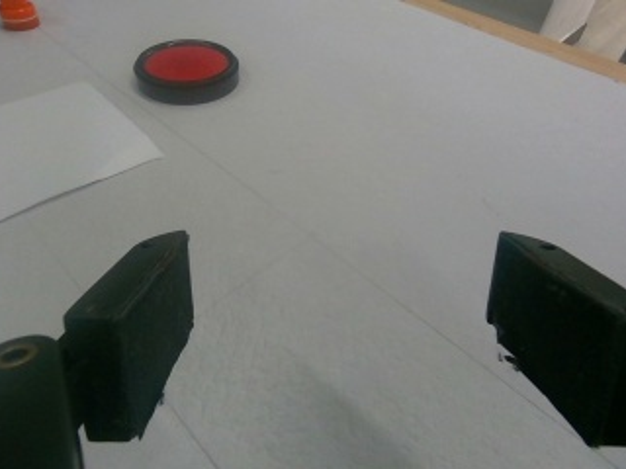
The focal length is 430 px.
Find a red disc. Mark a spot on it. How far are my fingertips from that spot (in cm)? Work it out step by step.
Where the fingertips would meet: pixel (336, 258), depth ≈ 11.2 cm
Red disc: pixel (188, 63), depth ≈ 28.4 cm
Ahead = object depth - fingertip depth = 28.4 - 11.2 = 17.2 cm
Right of the fingertips ≈ -8.5 cm
Down from the fingertips ≈ -12.1 cm
Total distance = √(ahead² + right² + down²) = √(17.2² + (-8.5)² + (-12.1)²) = 22.7 cm
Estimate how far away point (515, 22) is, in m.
1.399
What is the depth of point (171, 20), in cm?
36.0
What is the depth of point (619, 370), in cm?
6.5
